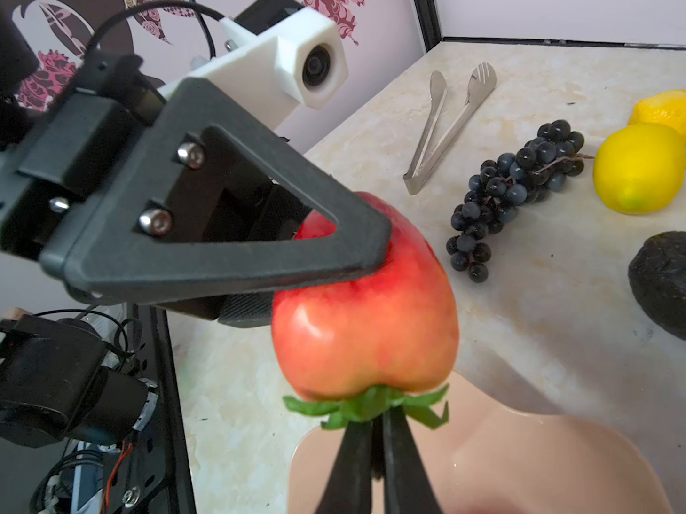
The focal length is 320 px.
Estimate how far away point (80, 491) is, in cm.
33.6
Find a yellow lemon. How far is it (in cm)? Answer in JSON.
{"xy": [638, 164], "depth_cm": 25.1}
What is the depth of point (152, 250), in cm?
8.3
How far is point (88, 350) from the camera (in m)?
0.294
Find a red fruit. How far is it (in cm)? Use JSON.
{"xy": [362, 333], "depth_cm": 8.5}
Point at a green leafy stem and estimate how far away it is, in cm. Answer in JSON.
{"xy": [359, 409], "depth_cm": 8.4}
